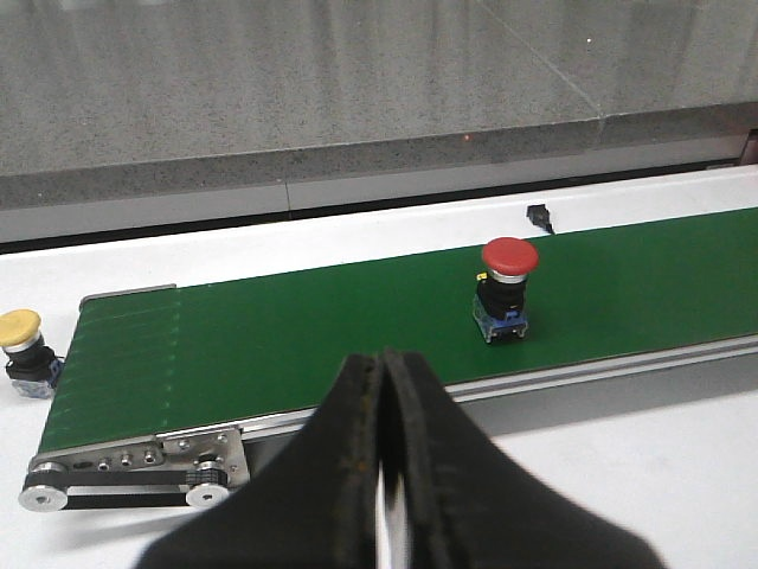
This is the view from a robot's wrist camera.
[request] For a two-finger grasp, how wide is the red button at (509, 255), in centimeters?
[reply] 3.8
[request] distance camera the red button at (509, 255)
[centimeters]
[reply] 40.2
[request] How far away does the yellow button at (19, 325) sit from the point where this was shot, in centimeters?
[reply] 45.8
